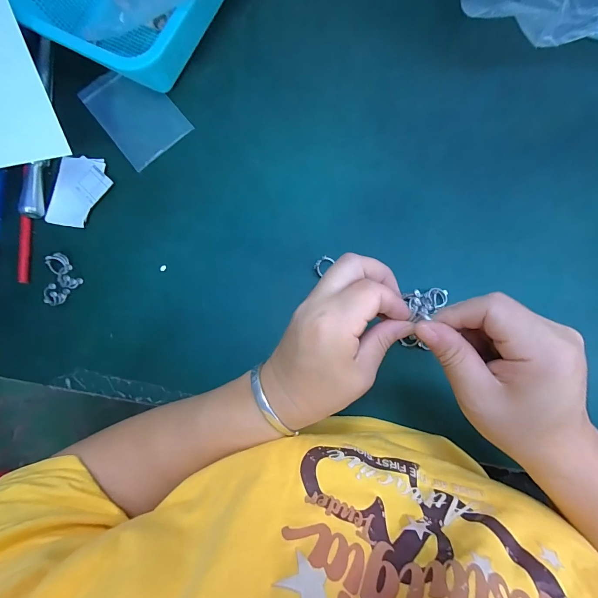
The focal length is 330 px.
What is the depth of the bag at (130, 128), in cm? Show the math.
Endpoints: (104, 75), (166, 151)
Real size ≈ 11.0 cm
Size in the image = √((166 - 104)² + (151 - 75)²) = 98 px
Distance = focal length · real size / size in the image = 330 · 11.0 / 98 = 37.0 cm
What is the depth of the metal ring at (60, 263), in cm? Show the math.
Endpoints: (45, 264), (71, 264)
Real size ≈ 2.8 cm
Size in the image = 71 - 45 = 26 px
Distance = focal length · real size / size in the image = 330 · 2.8 / 26 = 35.5 cm
